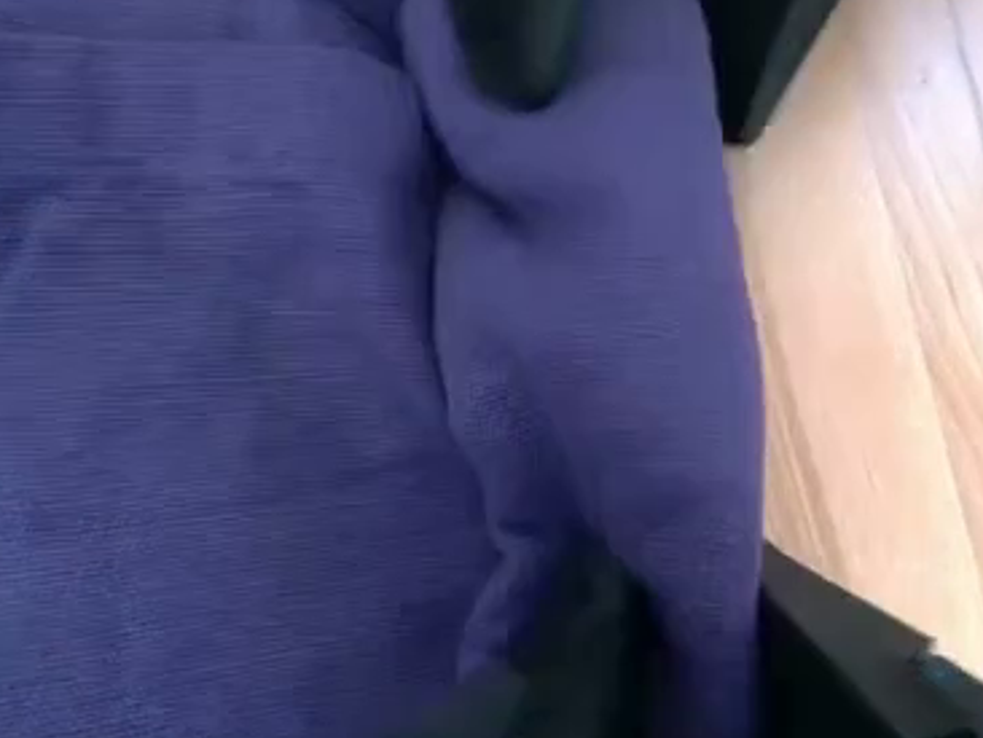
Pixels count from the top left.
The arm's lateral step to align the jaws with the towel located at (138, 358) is 66mm left.
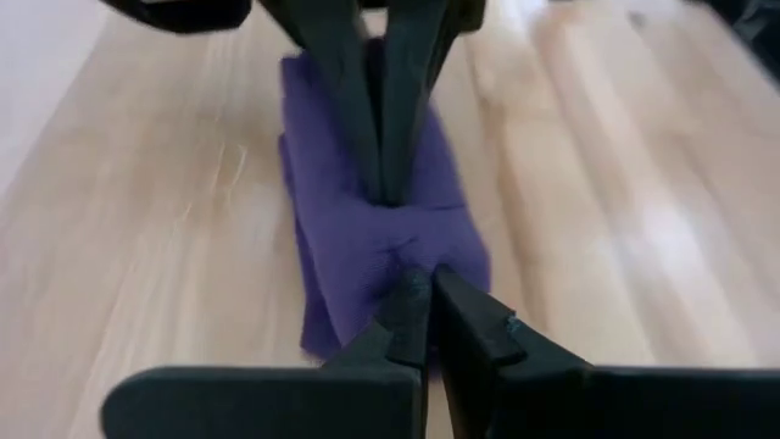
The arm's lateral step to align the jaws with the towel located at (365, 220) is 18mm left.
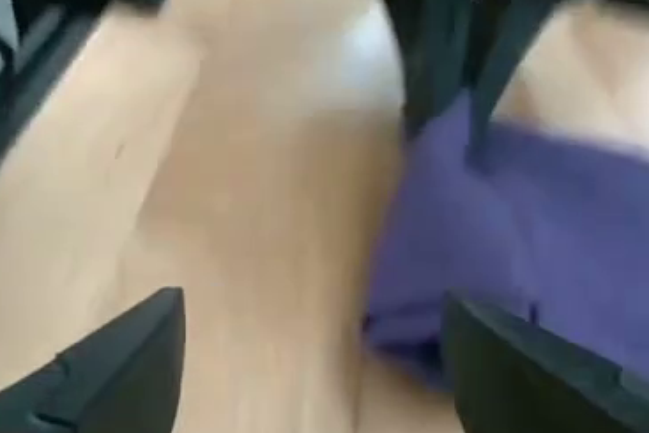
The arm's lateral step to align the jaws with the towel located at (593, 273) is 97mm right.
